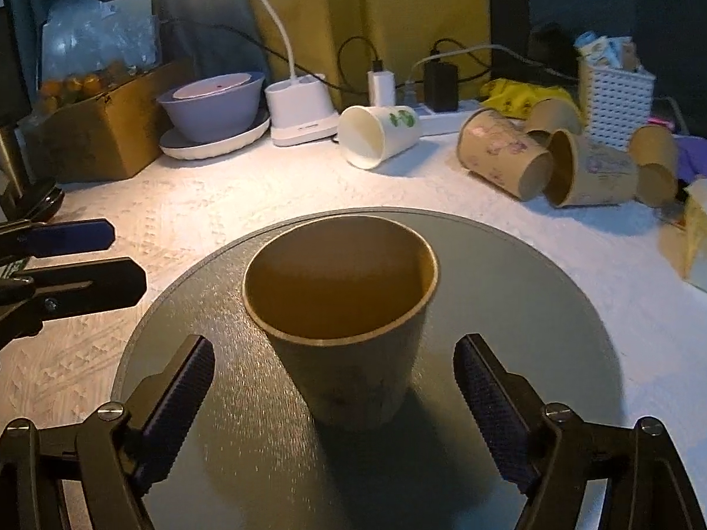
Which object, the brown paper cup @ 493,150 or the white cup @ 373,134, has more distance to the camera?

the white cup

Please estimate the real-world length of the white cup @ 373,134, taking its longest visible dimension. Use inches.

3.8 in

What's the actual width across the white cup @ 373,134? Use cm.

6.3 cm

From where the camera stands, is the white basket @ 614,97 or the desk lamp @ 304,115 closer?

the white basket

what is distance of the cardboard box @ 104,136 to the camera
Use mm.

415 mm

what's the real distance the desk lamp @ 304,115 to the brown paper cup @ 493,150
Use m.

0.296 m

